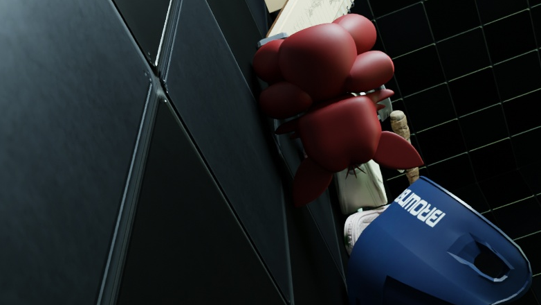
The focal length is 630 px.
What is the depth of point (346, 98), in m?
0.68
